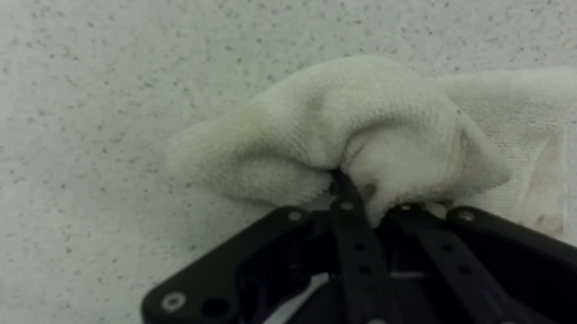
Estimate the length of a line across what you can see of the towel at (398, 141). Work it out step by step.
Physical size ~ 17.4 cm
Edges: (187, 129), (566, 151)
Size in the image = sqrt((566 - 187)**2 + (151 - 129)**2) = 380 px
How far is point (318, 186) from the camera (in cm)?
16.3
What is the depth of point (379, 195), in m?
0.14
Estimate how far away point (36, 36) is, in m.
0.14
